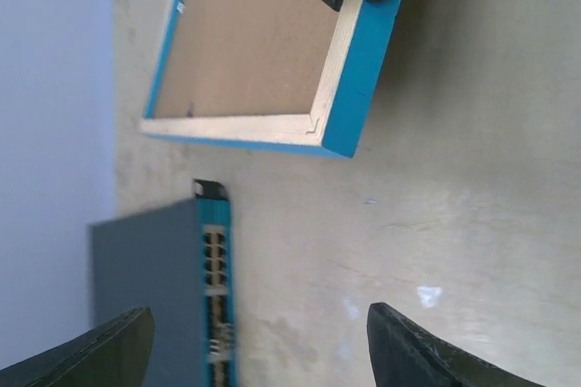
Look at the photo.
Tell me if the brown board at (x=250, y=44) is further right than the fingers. No
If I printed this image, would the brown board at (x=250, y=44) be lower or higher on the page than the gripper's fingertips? Higher
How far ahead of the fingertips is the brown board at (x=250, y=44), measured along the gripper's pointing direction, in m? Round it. 0.21 m
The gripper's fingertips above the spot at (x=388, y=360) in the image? Yes
